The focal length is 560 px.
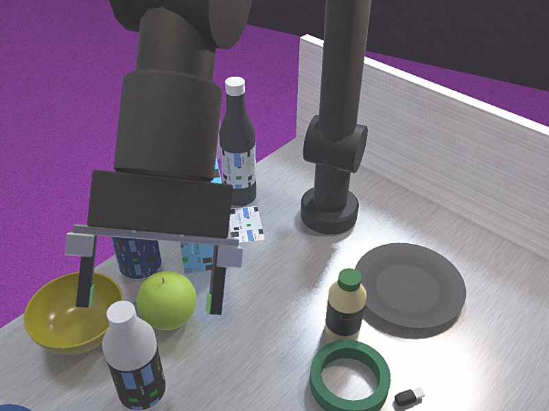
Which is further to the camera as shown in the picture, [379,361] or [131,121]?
[379,361]

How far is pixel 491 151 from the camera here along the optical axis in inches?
34.67

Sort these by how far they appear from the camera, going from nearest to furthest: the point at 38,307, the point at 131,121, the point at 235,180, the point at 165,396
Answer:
the point at 131,121 → the point at 165,396 → the point at 38,307 → the point at 235,180

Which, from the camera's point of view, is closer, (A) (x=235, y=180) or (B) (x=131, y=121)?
(B) (x=131, y=121)

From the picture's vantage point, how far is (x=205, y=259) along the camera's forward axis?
867mm

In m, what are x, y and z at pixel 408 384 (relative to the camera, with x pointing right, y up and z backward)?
(0.176, -0.235, -0.738)

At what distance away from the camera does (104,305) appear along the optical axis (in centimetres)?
81.7

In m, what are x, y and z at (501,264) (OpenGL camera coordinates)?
(0.362, -0.095, -0.899)

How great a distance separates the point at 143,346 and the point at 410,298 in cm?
40.9

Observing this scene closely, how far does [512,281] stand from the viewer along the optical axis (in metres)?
0.873

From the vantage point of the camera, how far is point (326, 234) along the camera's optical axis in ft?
3.107

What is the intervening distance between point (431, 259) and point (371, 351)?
0.215 metres

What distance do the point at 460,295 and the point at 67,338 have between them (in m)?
0.567

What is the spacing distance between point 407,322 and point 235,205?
36.9 cm

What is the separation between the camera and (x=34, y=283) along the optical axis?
2.089m

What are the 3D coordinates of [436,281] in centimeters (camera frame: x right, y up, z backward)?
(25.0, -11.7, -86.5)

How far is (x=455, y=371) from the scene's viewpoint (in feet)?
2.469

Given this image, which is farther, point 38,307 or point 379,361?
point 38,307

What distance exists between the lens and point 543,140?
81.3 centimetres

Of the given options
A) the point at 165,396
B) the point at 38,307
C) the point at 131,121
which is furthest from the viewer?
the point at 38,307

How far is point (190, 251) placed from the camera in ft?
2.787

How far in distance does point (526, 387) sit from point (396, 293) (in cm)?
21.1

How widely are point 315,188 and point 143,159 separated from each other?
1.855 ft
